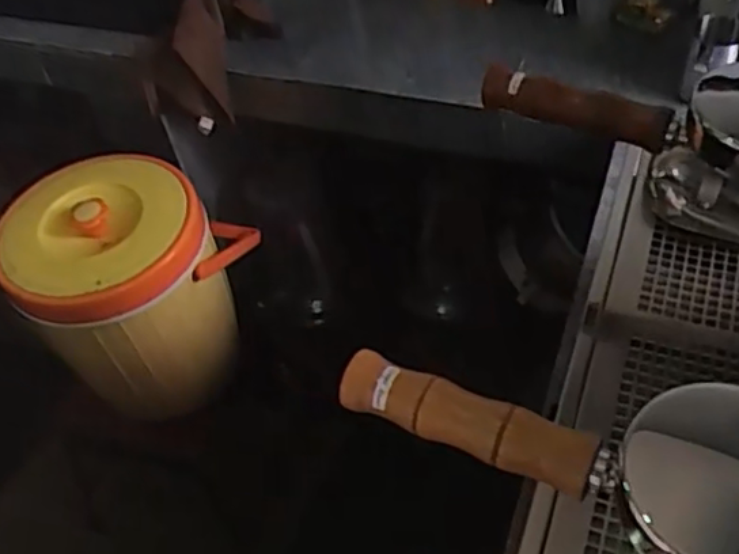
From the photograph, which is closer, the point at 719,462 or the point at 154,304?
the point at 719,462

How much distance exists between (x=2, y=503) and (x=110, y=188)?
28.56 inches

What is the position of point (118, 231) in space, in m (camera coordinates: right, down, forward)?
(-0.372, -0.068, 1.216)

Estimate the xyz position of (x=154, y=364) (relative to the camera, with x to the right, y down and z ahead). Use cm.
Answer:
(-34.3, 14.0, 130.0)

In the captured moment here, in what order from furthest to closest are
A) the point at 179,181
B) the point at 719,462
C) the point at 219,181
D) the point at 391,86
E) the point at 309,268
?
the point at 309,268
the point at 219,181
the point at 179,181
the point at 391,86
the point at 719,462

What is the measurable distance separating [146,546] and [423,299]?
0.724 metres

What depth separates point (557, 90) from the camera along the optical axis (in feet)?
1.913

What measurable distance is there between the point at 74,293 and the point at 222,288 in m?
0.260

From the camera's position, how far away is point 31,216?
1246 mm

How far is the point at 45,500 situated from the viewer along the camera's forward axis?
1.605 metres

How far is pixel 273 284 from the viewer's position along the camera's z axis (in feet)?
5.205

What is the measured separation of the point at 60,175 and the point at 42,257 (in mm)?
176

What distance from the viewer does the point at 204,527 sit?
1.614 meters

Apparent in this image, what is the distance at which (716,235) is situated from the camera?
65.6cm

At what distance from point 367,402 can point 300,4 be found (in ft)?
3.621

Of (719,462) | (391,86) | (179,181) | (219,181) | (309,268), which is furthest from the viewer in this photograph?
(309,268)

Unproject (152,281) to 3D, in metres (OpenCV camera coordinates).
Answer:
(-0.310, 0.007, 1.171)

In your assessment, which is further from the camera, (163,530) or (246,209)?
(163,530)

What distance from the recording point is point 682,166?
0.666m

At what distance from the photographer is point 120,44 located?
4.167 feet

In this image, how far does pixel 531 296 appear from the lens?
5.141ft

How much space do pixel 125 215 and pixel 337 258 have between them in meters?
0.490

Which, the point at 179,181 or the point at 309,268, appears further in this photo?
the point at 309,268
